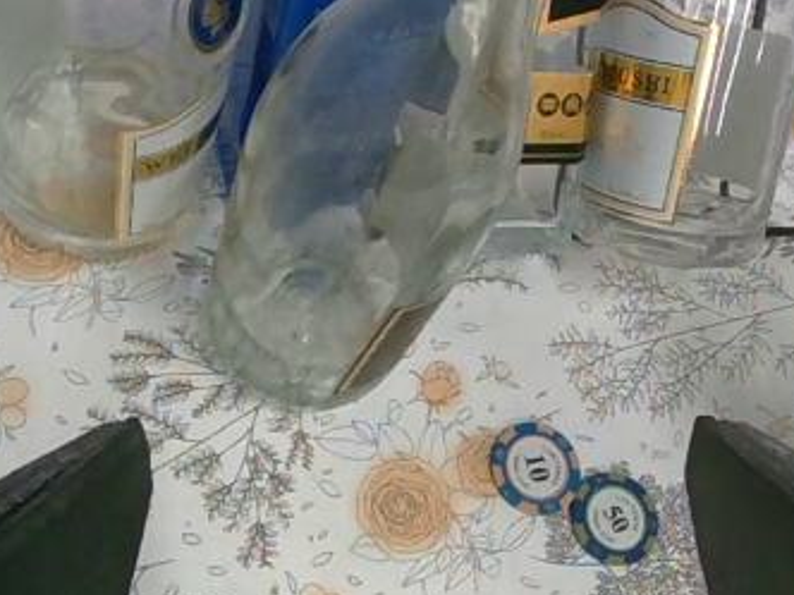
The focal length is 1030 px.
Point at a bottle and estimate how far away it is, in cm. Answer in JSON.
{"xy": [388, 125], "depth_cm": 27.0}
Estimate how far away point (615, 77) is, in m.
0.412
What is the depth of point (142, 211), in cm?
38.1
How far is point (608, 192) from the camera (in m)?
0.428
